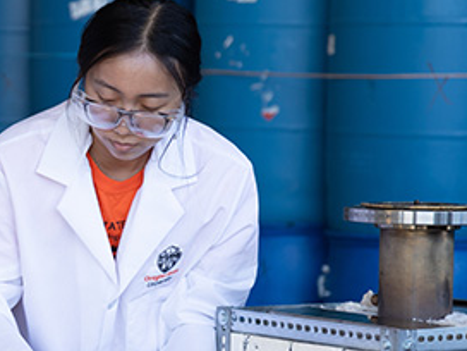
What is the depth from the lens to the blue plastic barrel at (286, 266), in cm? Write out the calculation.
Opposite edges: (285, 228), (285, 305)
Real span across the view ≈ 17.4 cm
Span in the image = 305 - 228 = 77 px
Focal length ≈ 2430 px
Distance = focal length · real span / span in the image = 2430 · 17.4 / 77 = 549.1 cm
